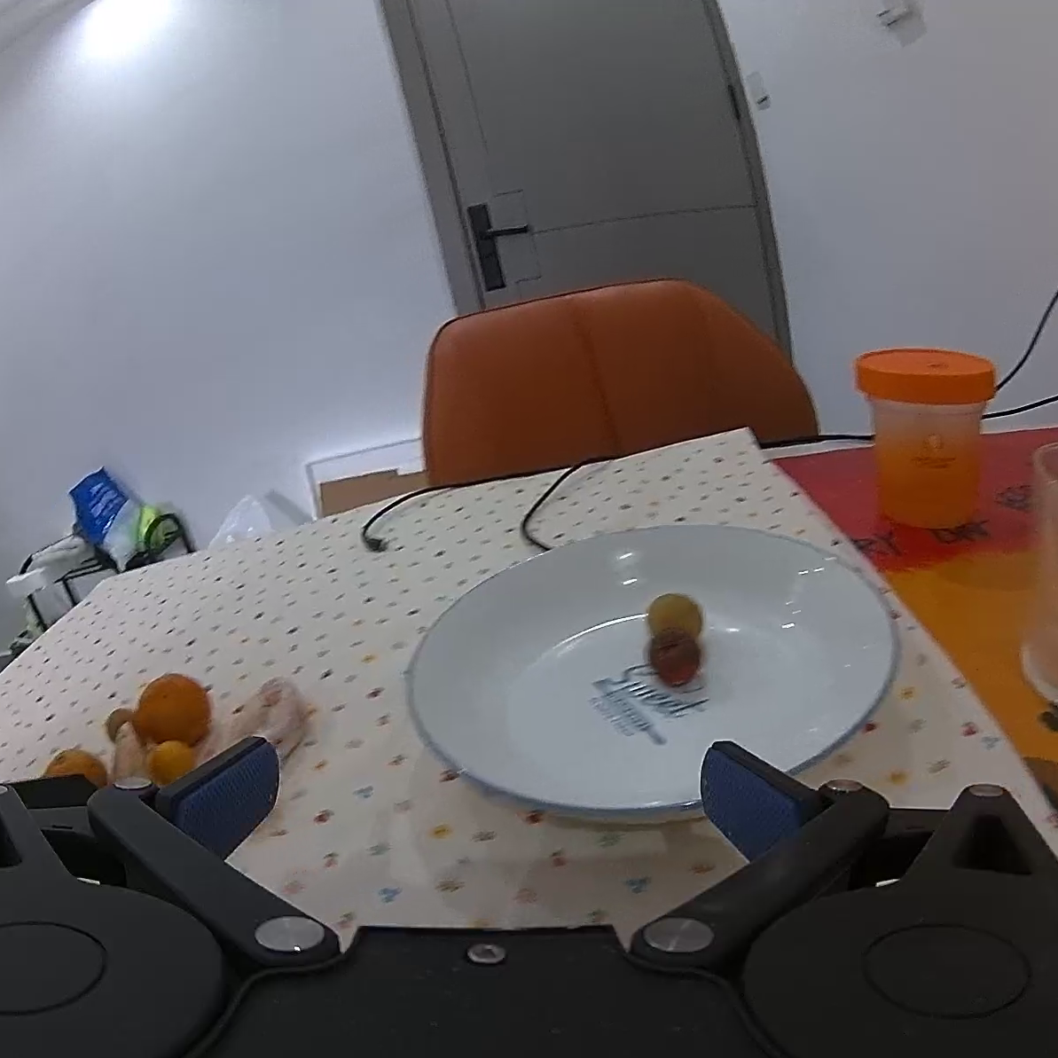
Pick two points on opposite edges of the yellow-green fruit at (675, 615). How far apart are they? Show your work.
Actual span: about 2.6 cm
Endpoints: (647, 613), (702, 617)
Apparent span = sqrt((702 - 647)^2 + (617 - 613)^2) = 55 px
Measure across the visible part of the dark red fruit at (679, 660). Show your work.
Actual span: about 2.4 cm
Endpoints: (659, 633), (692, 678)
Apparent span = sqrt((692 - 659)^2 + (678 - 633)^2) = 56 px
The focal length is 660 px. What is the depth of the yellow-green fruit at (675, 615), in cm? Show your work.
Distance = focal length * actual span / apparent span = 660 * 2.6 / 55 = 31.2 cm
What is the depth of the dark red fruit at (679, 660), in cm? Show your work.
Distance = focal length * actual span / apparent span = 660 * 2.4 / 56 = 28.3 cm
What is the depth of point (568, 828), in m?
0.234
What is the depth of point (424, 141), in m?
1.441
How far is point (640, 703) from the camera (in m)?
0.283
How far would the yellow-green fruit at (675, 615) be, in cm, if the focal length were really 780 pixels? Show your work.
Distance = focal length * actual span / apparent span = 780 * 2.6 / 55 = 36.9 cm
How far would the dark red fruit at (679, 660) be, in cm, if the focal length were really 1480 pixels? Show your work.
Distance = focal length * actual span / apparent span = 1480 * 2.4 / 56 = 63.4 cm
